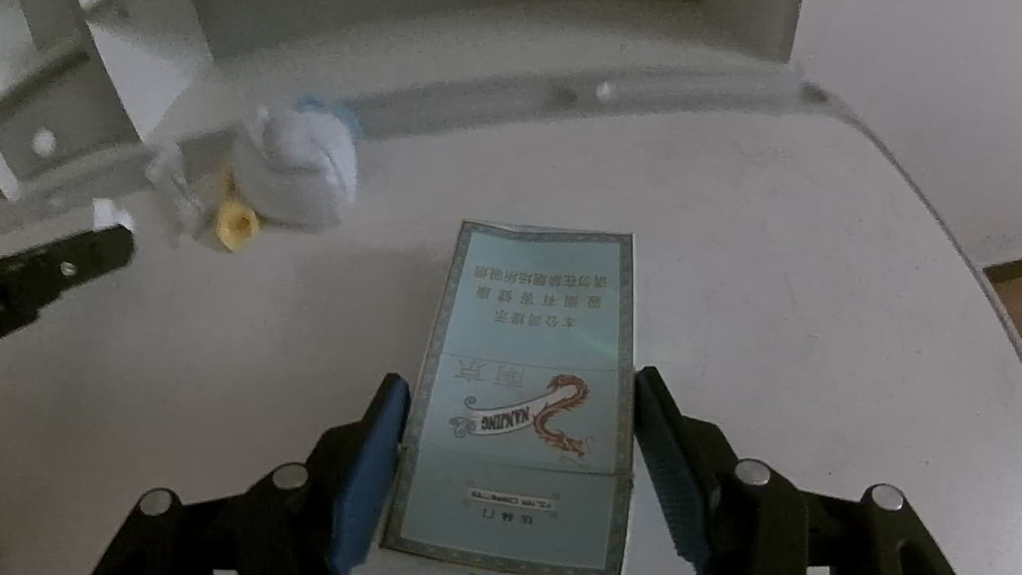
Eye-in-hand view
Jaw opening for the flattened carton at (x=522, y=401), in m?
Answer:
0.054
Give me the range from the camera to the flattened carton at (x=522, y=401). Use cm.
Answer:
11.5
